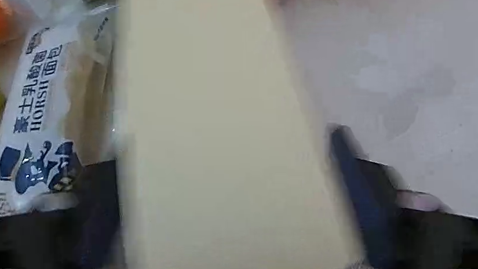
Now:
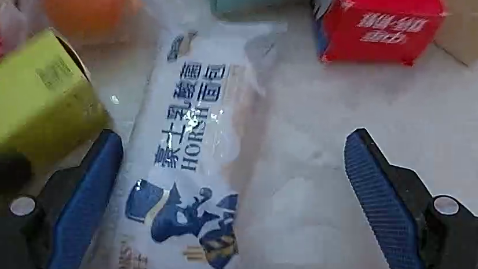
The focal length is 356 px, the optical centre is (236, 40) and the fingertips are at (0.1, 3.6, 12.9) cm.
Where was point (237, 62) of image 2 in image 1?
[71, 40]
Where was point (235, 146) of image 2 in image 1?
[66, 103]
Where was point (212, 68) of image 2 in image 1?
[53, 50]
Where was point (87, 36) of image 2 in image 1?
out of view
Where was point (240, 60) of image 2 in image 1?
[73, 37]
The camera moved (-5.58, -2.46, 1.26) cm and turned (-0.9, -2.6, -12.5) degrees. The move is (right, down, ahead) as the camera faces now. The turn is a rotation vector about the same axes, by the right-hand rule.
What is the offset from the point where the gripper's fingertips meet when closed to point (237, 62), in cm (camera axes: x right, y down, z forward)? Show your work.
Same point in image 1: (71, 40)
Lens distortion: too large to triangulate
Depth ≈ 12.5 cm
Right of the camera = (x - centre x) × depth / focal length = (237 - 236) × 12.5 / 356 = 0.0 cm
Down from the camera = (y - centre y) × depth / focal length = (62 - 40) × 12.5 / 356 = 0.8 cm
From the fingertips = (right, down, depth) - fingertips = (0.0, 0.8, 12.5) - (0.1, 3.6, 12.9) = (-0.1, -2.8, -0.4) cm
Between the fingers? no
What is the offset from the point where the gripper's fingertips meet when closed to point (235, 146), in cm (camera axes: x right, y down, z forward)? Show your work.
Same point in image 1: (66, 103)
Lens distortion: too large to triangulate
Depth ≈ 10.6 cm
Right of the camera = (x - centre x) × depth / focal length = (235 - 236) × 10.6 / 356 = 0.0 cm
Down from the camera = (y - centre y) × depth / focal length = (146 - 40) × 10.6 / 356 = 3.2 cm
From the fingertips = (right, down, depth) - fingertips = (0.0, 3.2, 10.6) - (0.1, 3.6, 12.9) = (-0.1, -0.4, -2.3) cm
Between the fingers? yes
